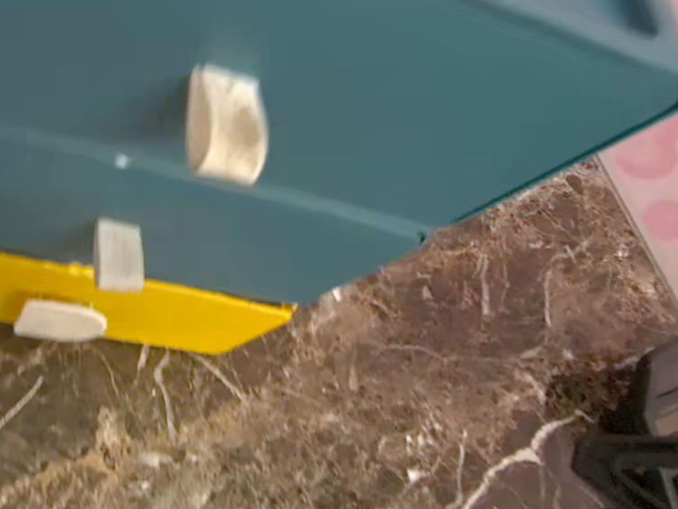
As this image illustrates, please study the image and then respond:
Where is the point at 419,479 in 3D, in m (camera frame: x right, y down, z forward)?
(0.037, 0.114, 0.370)

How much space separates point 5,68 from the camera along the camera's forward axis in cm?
11.7

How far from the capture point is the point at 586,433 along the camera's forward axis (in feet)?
1.508

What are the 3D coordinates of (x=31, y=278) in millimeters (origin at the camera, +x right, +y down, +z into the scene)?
(-116, 9, 214)

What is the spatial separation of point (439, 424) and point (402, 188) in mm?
236

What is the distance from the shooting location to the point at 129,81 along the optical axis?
127mm

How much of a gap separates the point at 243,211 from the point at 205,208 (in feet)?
0.038

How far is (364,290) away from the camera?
0.394m

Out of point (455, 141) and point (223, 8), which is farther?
point (455, 141)

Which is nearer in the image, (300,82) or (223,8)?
(223,8)

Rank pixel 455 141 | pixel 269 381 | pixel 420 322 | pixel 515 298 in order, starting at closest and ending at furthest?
1. pixel 455 141
2. pixel 269 381
3. pixel 420 322
4. pixel 515 298

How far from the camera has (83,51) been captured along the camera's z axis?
0.117 metres

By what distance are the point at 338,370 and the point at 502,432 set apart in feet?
0.370

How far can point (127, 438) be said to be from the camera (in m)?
0.277

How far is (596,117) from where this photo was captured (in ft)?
0.528

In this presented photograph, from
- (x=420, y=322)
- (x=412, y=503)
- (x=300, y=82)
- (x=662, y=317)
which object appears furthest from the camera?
(x=662, y=317)

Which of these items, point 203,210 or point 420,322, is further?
point 420,322

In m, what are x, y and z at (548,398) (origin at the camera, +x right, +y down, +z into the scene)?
(0.119, 0.083, 0.452)

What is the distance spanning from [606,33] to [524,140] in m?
0.031

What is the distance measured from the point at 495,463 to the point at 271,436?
146 millimetres

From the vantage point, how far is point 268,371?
336 mm

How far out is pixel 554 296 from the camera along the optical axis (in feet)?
1.613

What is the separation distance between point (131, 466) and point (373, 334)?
0.165 meters
